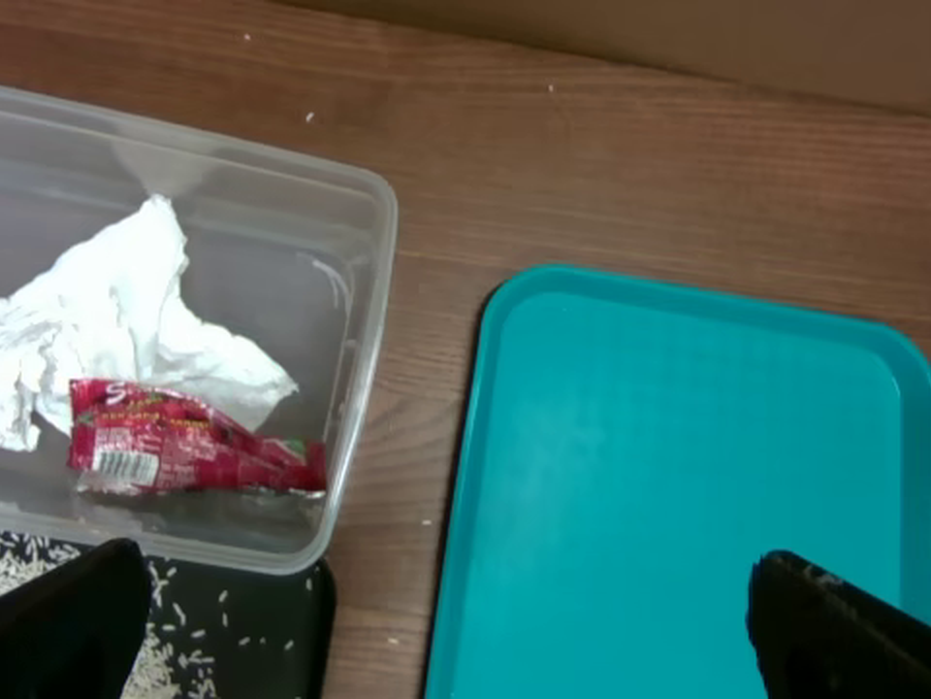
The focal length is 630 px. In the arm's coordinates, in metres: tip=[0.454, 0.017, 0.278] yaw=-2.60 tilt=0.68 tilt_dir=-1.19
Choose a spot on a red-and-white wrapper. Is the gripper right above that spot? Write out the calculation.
Red-and-white wrapper: at (154, 443)
Going straight down, the gripper lands at: (388, 509)
Error right in the picture ≈ -0.123 m
Error up in the picture ≈ 0.034 m
Picture right, in the arm's axes = (cos(yaw), sin(yaw)) = (cos(-2.60), sin(-2.60)) = (-0.857, -0.516)
Picture up, in the arm's axes = (-sin(yaw), cos(yaw)) = (0.516, -0.857)
Move = error right * picture right + error up * picture up = -0.123 * (-0.857, -0.516) + 0.034 * (0.516, -0.857) = (0.123, 0.034) m
Target = tip + move = (0.454, 0.017) + (0.123, 0.034) = (0.577, 0.051) m
Distance to move = sqrt(0.123^2 + 0.034^2) = 0.128 m
Lined up (within 0.02 m)? 0.128 >= 0.02, so no
